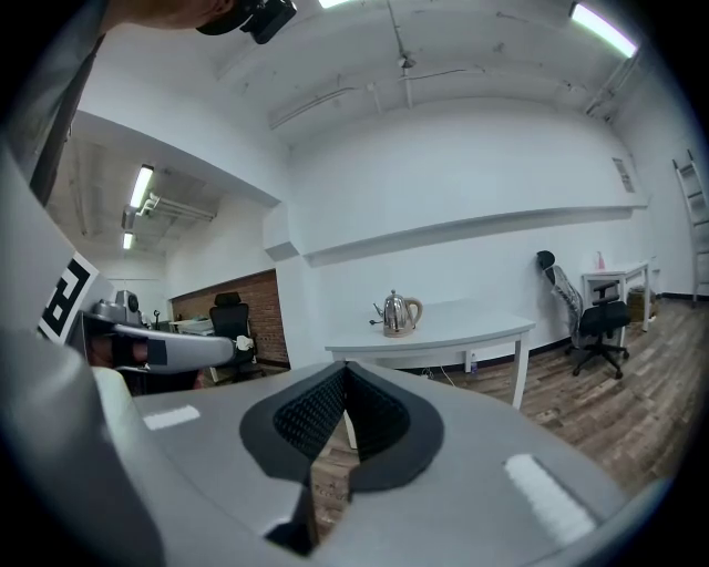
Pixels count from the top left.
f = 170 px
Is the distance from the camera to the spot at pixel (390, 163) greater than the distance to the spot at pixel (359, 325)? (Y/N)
Y.
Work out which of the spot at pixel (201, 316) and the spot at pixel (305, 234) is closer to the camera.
The spot at pixel (305, 234).
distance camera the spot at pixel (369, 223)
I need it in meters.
1.54 m.
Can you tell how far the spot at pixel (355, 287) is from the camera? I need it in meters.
1.75 m.
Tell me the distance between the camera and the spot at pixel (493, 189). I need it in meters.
1.16 m.
